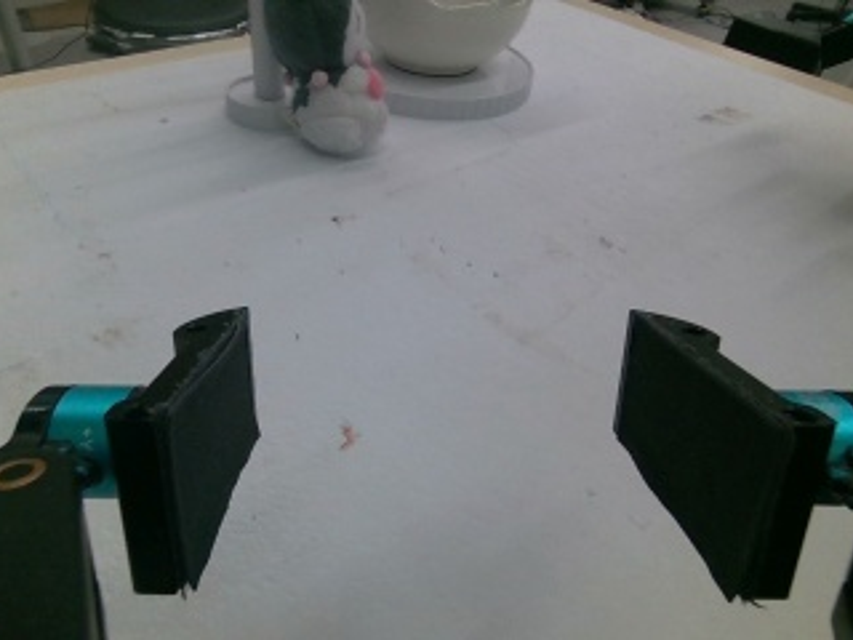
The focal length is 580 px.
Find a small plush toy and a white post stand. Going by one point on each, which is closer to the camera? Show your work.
Small plush toy: at (315, 28), depth ≈ 30.7 cm
White post stand: at (257, 105), depth ≈ 37.0 cm
Compare the depths: 30.7 < 37.0
Answer: small plush toy
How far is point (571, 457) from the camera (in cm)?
21.0
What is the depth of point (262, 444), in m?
0.203
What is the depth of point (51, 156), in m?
0.331
